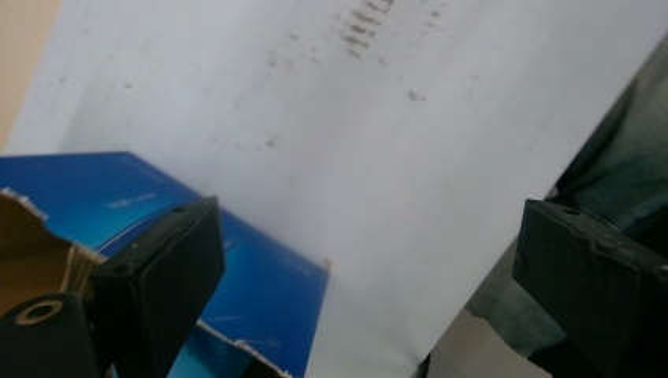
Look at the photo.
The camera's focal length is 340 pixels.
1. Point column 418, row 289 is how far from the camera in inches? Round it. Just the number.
14
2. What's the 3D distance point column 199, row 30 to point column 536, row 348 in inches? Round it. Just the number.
23
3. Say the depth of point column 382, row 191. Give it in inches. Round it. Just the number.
13
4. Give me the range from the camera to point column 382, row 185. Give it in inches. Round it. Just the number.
13
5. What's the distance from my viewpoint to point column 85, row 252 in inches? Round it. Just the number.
8
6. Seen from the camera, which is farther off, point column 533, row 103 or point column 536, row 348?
point column 536, row 348
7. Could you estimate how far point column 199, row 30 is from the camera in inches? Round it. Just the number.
13
